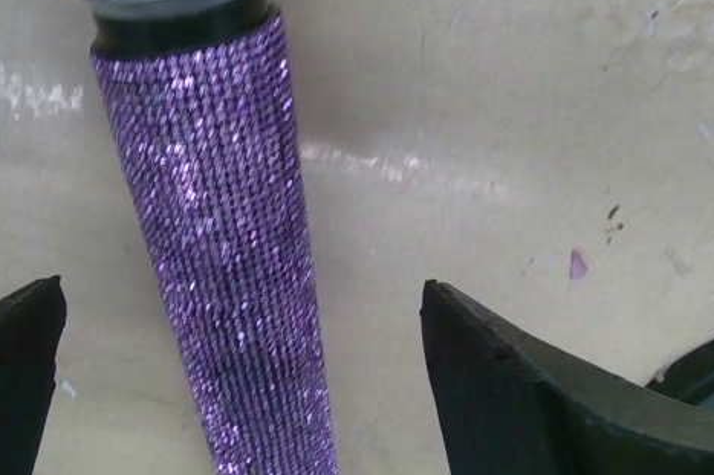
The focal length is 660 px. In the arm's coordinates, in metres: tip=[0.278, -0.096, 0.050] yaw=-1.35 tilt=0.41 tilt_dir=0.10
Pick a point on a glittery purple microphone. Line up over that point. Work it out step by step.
Glittery purple microphone: at (223, 228)
Going straight down, the gripper lands at: (242, 291)
Offset right in the picture ≈ -0.003 m
Offset up in the picture ≈ 0.017 m
Picture right, in the arm's axes = (cos(yaw), sin(yaw)) = (cos(-1.35), sin(-1.35)) = (0.219, -0.976)
Picture up, in the arm's axes = (-sin(yaw), cos(yaw)) = (0.976, 0.219)
Move = offset right * picture right + offset up * picture up = -0.003 * (0.219, -0.976) + 0.017 * (0.976, 0.219) = (0.016, 0.007) m
Goal = tip + move = (0.278, -0.096) + (0.016, 0.007) = (0.294, -0.089) m
Distance to move = sqrt(0.016^2 + 0.007^2) = 0.017 m
Lined up to begin with (within 0.02 m)? 0.017 < 0.02, so yes
